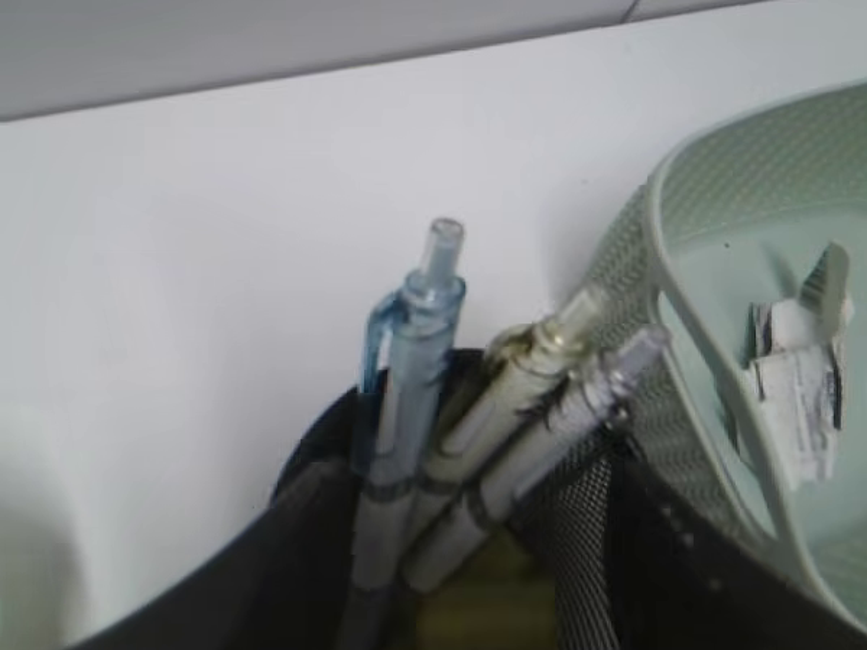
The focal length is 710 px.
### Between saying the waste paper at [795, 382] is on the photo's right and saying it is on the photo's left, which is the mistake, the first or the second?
The second

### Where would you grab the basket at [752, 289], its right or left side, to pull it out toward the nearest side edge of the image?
Right

